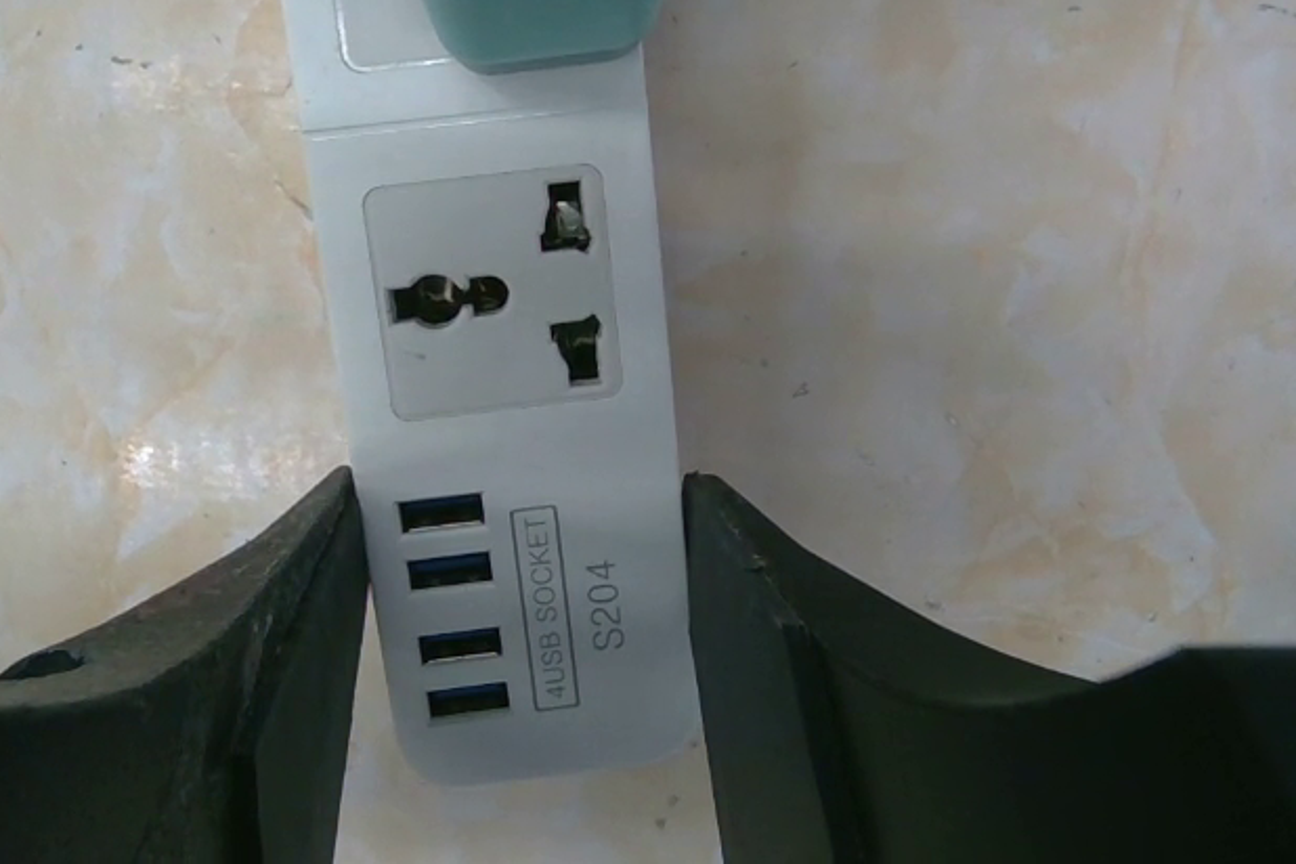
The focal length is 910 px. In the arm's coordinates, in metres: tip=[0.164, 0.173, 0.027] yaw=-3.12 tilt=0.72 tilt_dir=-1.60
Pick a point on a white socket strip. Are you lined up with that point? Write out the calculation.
White socket strip: pixel (491, 342)
Where the gripper would land if lowered vertically: (538, 491)
Error right in the image: about -0.007 m
Error up in the image: about 0.026 m
Image right, in the arm's axes = (cos(yaw), sin(yaw)) = (cos(-3.12), sin(-3.12)) = (-1.000, -0.022)
Image up, in the arm's axes = (-sin(yaw), cos(yaw)) = (0.022, -1.000)
Move = error right * image right + error up * image up = -0.007 * (-1.000, -0.022) + 0.026 * (0.022, -1.000) = (0.008, -0.026) m
New position = tip + move = (0.164, 0.173) + (0.008, -0.026) = (0.172, 0.147) m
Length of the move = sqrt(0.008^2 + (-0.026)^2) = 0.027 m
Lined up (within 0.02 m)? 0.027 >= 0.02, so no
